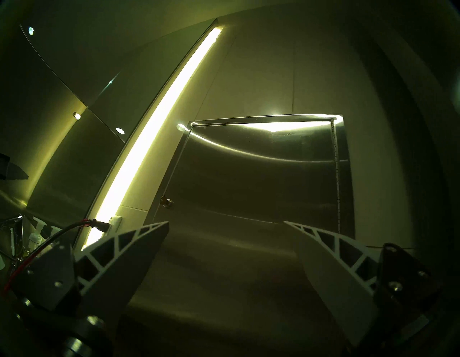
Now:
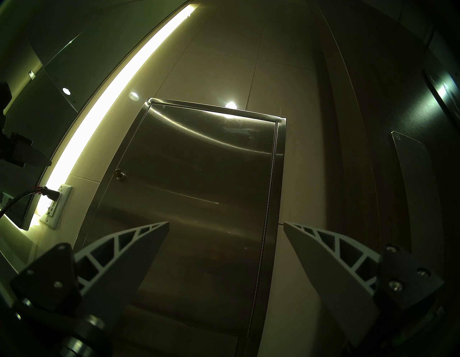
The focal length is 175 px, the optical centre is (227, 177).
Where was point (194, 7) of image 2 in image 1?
[220, 29]
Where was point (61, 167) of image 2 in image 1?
[110, 200]
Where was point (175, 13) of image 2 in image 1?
[203, 38]
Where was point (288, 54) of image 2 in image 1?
[326, 49]
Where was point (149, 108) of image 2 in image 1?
[190, 132]
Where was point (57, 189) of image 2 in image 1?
[108, 220]
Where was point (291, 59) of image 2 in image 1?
[331, 54]
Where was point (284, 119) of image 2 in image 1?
[339, 116]
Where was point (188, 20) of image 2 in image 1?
[217, 42]
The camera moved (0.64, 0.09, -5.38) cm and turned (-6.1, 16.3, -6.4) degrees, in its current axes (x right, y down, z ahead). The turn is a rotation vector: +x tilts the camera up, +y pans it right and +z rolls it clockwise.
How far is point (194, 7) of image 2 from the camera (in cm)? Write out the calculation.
In image 1: (220, 29)
Lens distortion: too large to triangulate
Depth ~ 90.2 cm
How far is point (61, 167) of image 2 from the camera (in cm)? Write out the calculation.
In image 1: (110, 200)
Lens distortion: too large to triangulate
Depth ~ 41.4 cm
